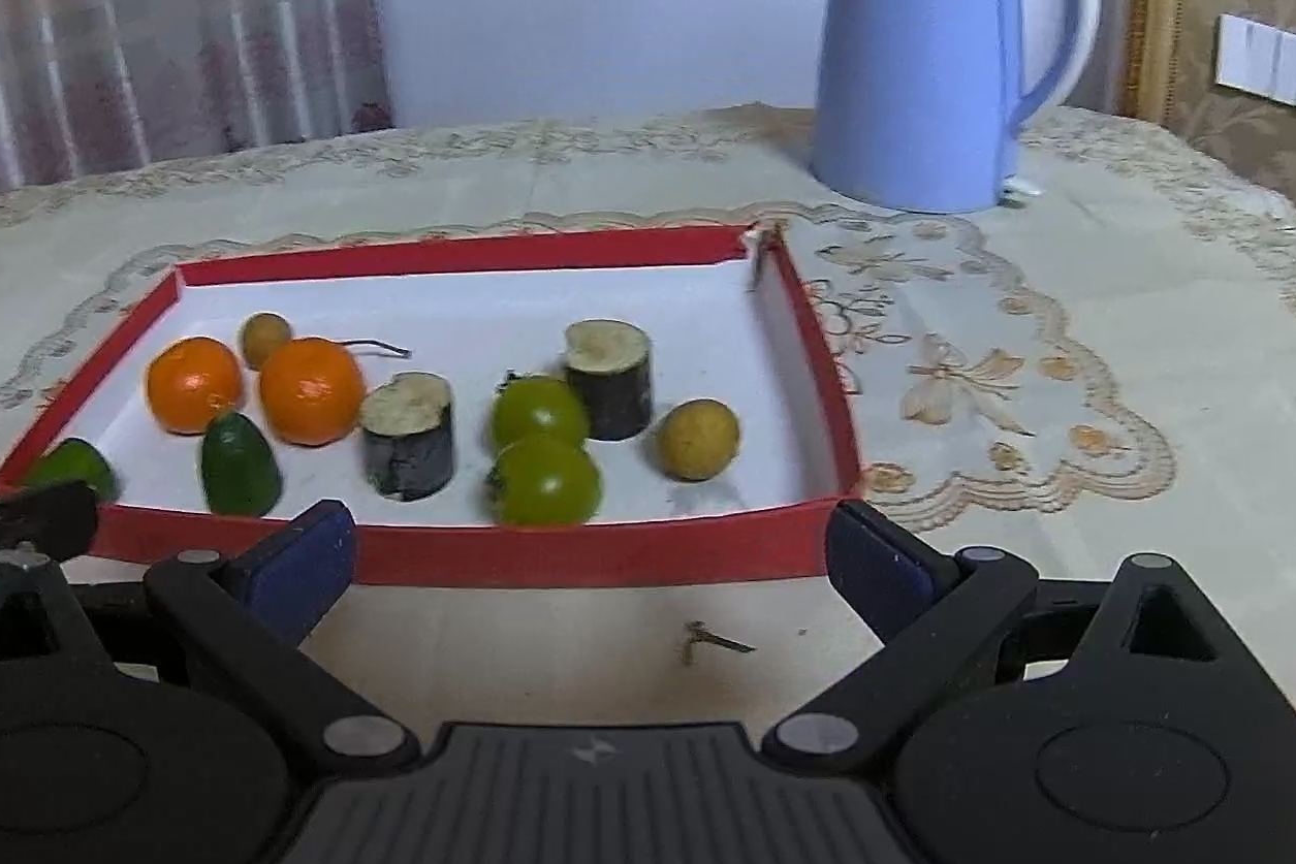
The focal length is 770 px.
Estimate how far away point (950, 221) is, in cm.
47.0
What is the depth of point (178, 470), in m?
0.29
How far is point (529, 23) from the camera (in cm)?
123.5
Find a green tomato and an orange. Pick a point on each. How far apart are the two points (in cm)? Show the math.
Green tomato: at (544, 482), depth ~ 23.8 cm
Orange: at (309, 379), depth ~ 28.5 cm
Gap across the image ~ 9.9 cm
Depth gap = 28.5 - 23.8 = 4.7 cm
Distance = sqrt(gap across the image**2 + depth gap**2) = sqrt(9.9**2 + 4.7**2) = 11.0 cm
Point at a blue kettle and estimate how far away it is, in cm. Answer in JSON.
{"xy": [922, 104], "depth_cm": 46.0}
